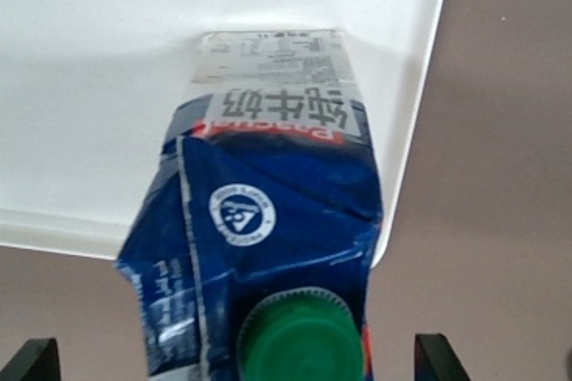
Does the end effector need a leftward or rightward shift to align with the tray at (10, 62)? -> left
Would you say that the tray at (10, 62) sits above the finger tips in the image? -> yes
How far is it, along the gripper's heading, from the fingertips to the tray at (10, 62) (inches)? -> approx. 6.8 inches
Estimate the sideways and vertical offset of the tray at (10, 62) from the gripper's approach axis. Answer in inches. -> left 5.2 inches / up 3.0 inches
